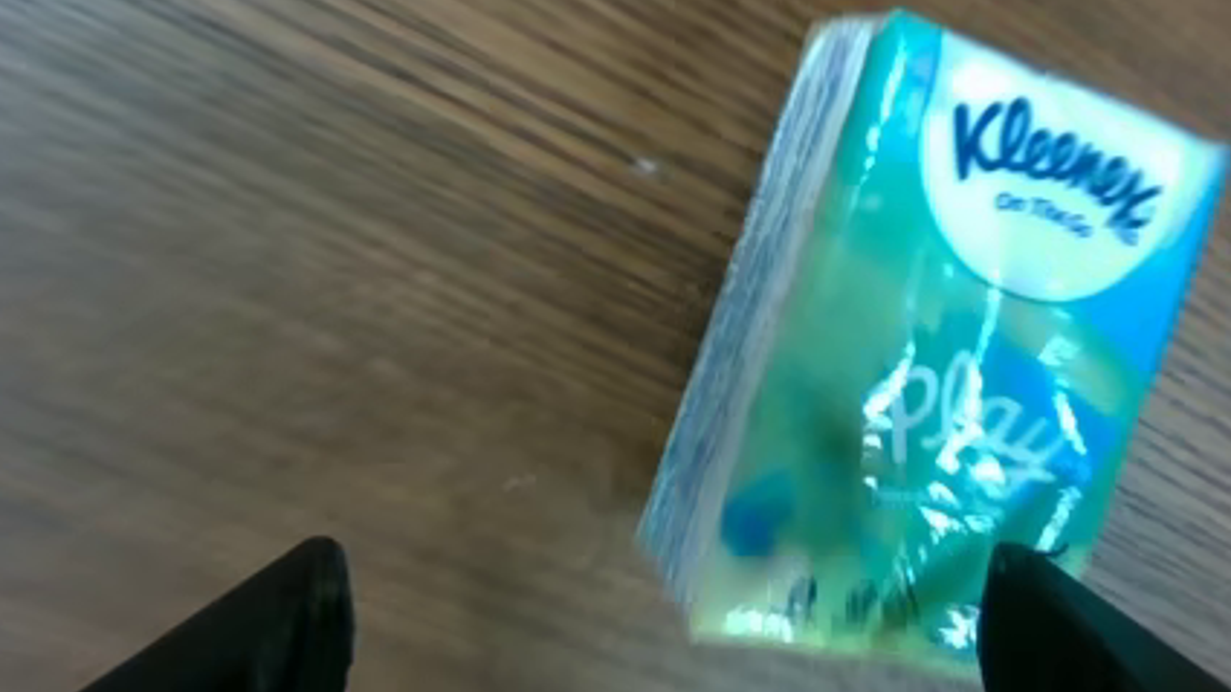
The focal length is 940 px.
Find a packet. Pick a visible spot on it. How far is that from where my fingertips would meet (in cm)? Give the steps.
Where the fingertips would meet: at (663, 587), depth ≈ 9.5 cm
Packet: at (980, 215), depth ≈ 10.1 cm
Forward = object depth − fingertip depth = 10.1 − 9.5 = 0.6 cm
Right of the fingertips ≈ 3.4 cm
Down from the fingertips ≈ -3.8 cm
Total distance = √(forward² + right² + down²) = √(0.6² + 3.4² + (-3.8)²) = 5.1 cm
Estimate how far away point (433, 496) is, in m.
0.127
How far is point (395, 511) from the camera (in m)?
0.126
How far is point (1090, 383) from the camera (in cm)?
10.5
